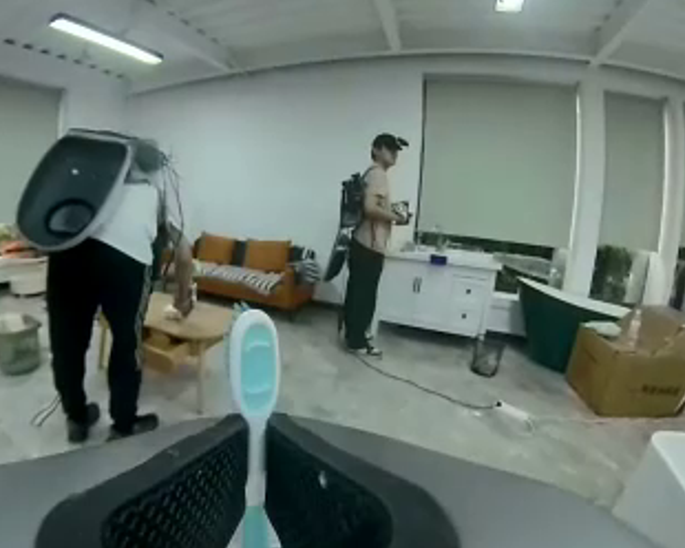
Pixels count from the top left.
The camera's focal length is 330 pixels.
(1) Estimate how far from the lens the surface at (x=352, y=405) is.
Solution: 1.92m.
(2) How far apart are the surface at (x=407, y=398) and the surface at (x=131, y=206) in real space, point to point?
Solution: 1.86m.
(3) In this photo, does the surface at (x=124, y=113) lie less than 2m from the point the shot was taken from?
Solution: No.
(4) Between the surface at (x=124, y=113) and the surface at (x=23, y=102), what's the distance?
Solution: 1.45m.
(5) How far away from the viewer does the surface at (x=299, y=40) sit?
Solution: 3.03m.
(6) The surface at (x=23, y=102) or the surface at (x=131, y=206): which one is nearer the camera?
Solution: The surface at (x=131, y=206).
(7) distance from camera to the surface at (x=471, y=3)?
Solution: 2.24m.
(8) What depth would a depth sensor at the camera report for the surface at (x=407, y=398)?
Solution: 2.06m.
